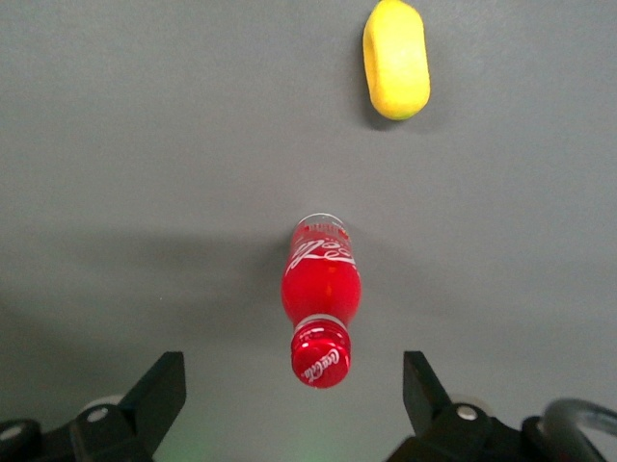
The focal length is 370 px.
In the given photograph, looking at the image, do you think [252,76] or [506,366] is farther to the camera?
[506,366]

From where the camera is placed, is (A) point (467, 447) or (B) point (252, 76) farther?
(B) point (252, 76)

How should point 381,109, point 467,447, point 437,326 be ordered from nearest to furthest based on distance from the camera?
point 467,447, point 381,109, point 437,326

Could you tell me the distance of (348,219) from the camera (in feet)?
1.11

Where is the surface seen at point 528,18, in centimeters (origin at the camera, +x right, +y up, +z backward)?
(17.3, 17.0, -29.4)

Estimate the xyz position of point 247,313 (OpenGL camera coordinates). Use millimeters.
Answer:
(-64, -80, -362)

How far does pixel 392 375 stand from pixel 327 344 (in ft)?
0.84

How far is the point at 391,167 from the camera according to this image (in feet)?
1.07

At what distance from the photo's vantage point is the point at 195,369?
1.243ft

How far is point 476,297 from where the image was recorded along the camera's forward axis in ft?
1.18

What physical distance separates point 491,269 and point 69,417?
462 millimetres

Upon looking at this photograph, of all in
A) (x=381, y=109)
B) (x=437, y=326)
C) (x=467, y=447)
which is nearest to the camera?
(x=467, y=447)

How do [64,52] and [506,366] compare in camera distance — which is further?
[506,366]

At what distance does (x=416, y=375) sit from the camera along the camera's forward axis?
4.60 inches

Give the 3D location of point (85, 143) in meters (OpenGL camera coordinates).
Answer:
(-0.196, 0.075, -0.317)

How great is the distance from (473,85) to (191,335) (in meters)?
0.35

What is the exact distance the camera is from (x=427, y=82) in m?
0.27

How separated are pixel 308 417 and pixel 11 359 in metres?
0.31

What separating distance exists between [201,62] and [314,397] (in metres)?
0.34

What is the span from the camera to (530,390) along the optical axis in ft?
1.28

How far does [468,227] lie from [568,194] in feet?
0.31

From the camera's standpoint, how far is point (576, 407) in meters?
0.17

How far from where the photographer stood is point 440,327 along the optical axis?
1.209 feet
